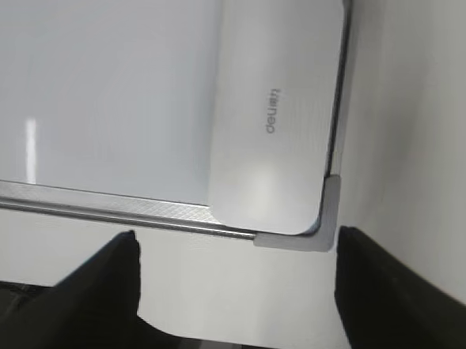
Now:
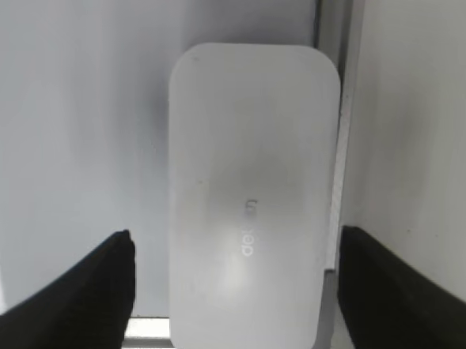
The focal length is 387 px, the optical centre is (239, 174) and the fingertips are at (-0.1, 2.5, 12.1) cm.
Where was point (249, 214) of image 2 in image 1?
[272, 100]
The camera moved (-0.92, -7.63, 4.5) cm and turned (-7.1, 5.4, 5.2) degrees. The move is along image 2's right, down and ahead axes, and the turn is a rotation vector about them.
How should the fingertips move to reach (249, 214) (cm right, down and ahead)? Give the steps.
In image 1: (272, 100)
Lens distortion: small
With the camera's turn undone = (272, 100) rotated by (7.1, -5.4, -5.2) degrees = (227, 48)
Shift in y = 48 - 214 = -166 px
Pixels from centre = 48 - 174 = -126 px
Depth = (focal length * move down - pixels from centre * move ahead) / shift = (387 * (-7.63) - (-126) * 4.5) / (-166) = (-2952.81 - (-567)) / (-166) = -2385.81 / (-166) = 14.4 cm
Right of the camera = (x - centre x) * depth / focal length = (249 - 239) * 14.4 / 387 = 0.4 cm
Down from the camera = (y - centre y) * depth / focal length = (214 - 174) * 14.4 / 387 = 1.5 cm
From the fingertips = (right, down, depth) - fingertips = (0.4, 1.5, 14.4) - (-0.1, 2.5, 12.1) = (0.5, -1.0, 2.3) cm
Between the fingers? no
